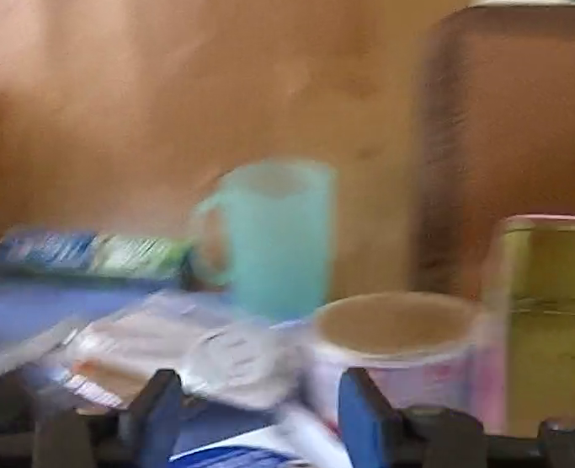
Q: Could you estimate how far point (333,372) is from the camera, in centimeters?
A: Approximately 27 cm.
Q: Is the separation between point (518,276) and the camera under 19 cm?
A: No.
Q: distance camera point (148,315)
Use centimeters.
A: Roughly 33 cm.
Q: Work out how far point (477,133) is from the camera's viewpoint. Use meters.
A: Approximately 0.45 m.
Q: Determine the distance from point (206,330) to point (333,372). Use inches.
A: Close to 3 in.
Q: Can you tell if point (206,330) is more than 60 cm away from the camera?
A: No.
